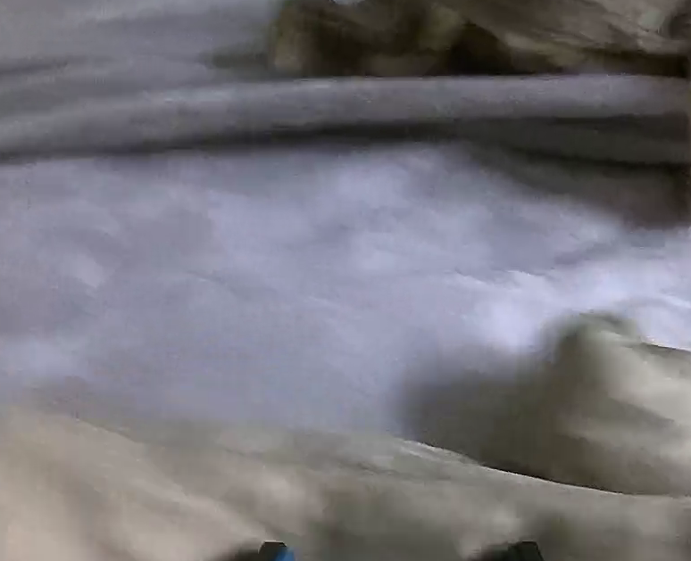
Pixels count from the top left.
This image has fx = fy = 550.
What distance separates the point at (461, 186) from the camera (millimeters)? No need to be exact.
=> 300mm
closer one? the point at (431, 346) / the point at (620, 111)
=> the point at (431, 346)
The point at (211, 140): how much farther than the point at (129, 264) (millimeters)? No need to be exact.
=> 72mm
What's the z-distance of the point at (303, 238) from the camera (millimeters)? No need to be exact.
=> 260mm
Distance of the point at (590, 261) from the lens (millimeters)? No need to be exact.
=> 261mm
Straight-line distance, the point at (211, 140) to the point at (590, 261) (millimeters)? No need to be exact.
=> 222mm
